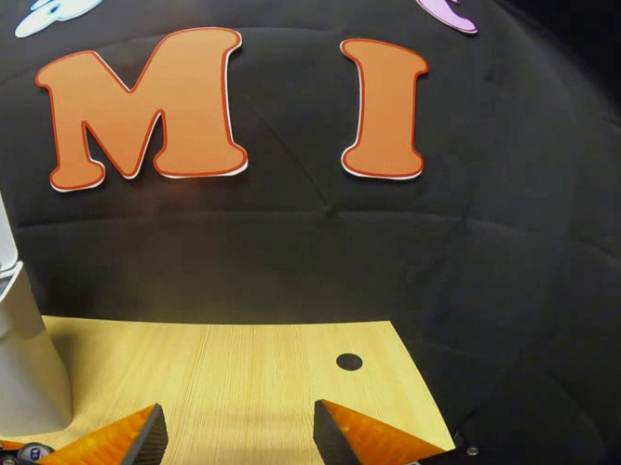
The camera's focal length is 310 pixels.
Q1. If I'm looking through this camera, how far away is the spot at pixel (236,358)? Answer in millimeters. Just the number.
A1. 518

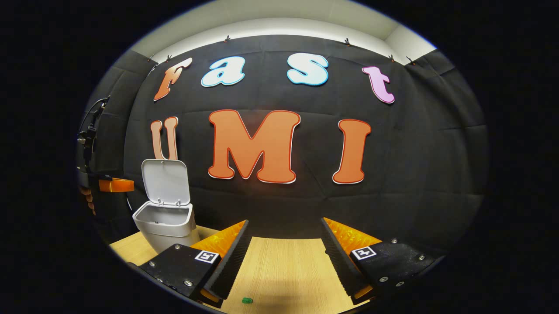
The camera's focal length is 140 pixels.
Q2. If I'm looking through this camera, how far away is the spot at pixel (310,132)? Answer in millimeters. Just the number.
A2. 501

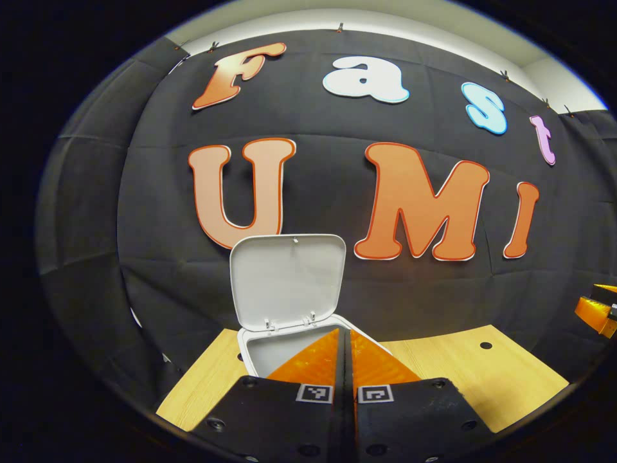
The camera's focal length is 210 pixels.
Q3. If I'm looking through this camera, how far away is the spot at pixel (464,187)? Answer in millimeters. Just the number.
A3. 404

